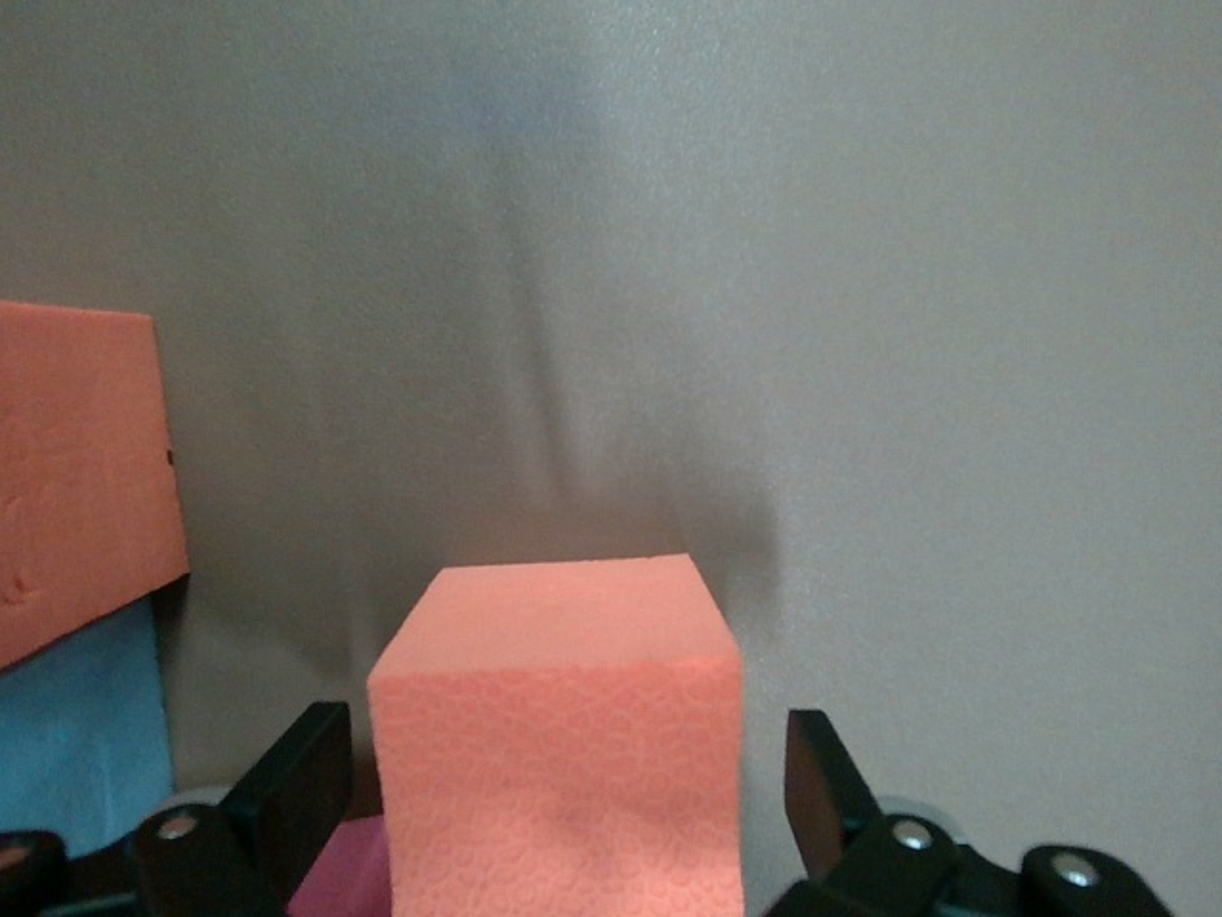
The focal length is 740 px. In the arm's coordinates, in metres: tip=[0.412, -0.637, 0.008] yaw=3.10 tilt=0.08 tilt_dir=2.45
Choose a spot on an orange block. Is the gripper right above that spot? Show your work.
Orange block: pixel (552, 753)
Where the gripper would land: (570, 746)
Error right in the picture ≈ -0.002 m
Error up in the picture ≈ 0.026 m
Picture right, in the arm's axes = (cos(yaw), sin(yaw)) = (cos(3.10), sin(3.10)) = (-0.999, 0.042)
Picture up, in the arm's axes = (-sin(yaw), cos(yaw)) = (-0.042, -0.999)
Move = error right * picture right + error up * picture up = -0.002 * (-0.999, 0.042) + 0.026 * (-0.042, -0.999) = (0.001, -0.026) m
Goal = tip + move = (0.412, -0.637) + (0.001, -0.026) = (0.413, -0.663) m
Distance to move = sqrt(0.001^2 + (-0.026)^2) = 0.026 m
Lined up (within 0.02 m)? 0.026 >= 0.02, so no
